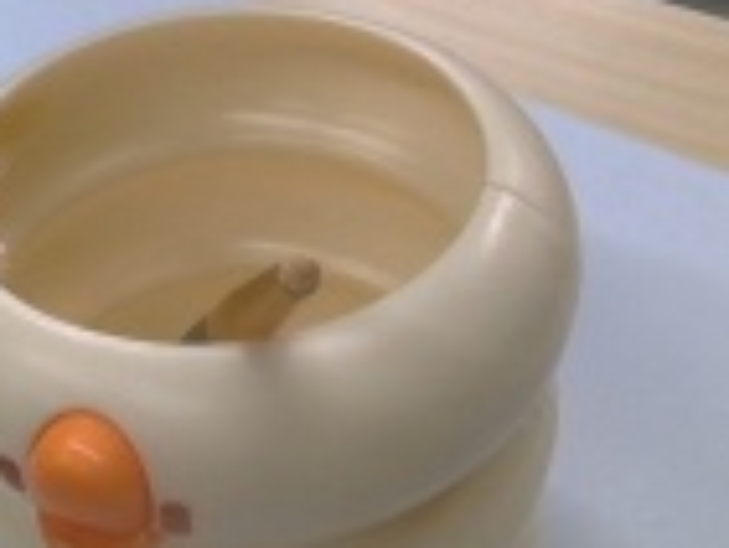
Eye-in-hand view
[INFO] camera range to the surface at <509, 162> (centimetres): 16.2
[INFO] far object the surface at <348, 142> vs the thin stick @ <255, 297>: surface at <348, 142>
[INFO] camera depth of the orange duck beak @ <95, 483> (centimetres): 13.3
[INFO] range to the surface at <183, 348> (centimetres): 13.5
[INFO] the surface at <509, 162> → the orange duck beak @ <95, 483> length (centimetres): 7.2
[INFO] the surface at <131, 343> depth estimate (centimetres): 13.6
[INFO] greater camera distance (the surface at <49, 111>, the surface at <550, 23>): surface at <550, 23>
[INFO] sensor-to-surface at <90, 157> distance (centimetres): 19.6
